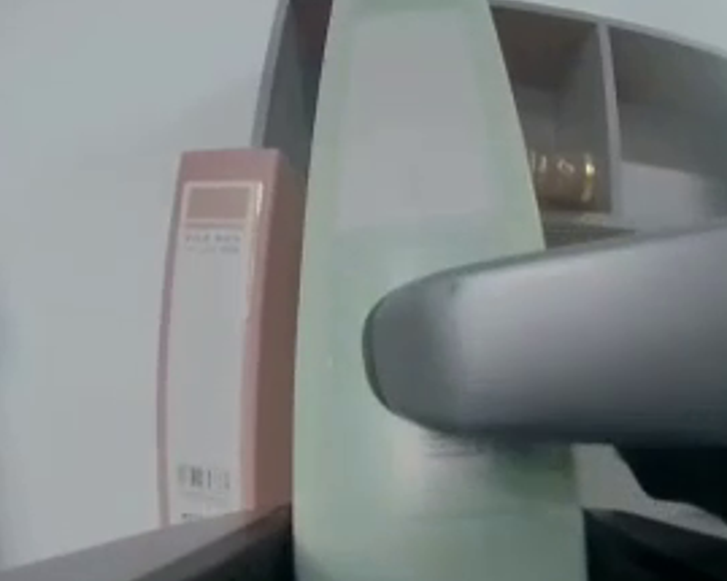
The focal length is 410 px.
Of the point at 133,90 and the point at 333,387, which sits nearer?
the point at 333,387

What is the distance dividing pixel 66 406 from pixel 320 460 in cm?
56.4

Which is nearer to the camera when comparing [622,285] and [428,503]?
[622,285]

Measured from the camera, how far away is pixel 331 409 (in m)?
0.107

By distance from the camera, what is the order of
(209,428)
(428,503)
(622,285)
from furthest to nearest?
(209,428) > (428,503) > (622,285)

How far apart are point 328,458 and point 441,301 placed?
67mm

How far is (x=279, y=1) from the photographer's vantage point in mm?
352

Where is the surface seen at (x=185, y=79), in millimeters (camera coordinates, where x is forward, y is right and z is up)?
(513, -246, 285)

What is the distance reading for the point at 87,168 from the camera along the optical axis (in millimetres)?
517

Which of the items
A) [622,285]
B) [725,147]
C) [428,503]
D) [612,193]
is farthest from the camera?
[725,147]

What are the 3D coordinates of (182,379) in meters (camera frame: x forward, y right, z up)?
(0.200, -0.093, -0.044)

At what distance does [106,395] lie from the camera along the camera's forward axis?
1.596 feet

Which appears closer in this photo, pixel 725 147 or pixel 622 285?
pixel 622 285

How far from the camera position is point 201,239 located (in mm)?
203

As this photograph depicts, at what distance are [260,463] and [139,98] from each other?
21.42 inches

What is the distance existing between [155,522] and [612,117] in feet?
2.275

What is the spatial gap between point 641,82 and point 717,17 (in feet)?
1.036

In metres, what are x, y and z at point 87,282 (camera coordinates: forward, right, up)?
(0.502, -0.366, 0.014)

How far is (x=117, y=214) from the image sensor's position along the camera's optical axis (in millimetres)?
505

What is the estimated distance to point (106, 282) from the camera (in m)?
0.498

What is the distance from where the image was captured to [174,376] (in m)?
0.201

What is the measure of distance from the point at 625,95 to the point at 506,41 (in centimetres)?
18.5

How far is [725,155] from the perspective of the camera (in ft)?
1.371
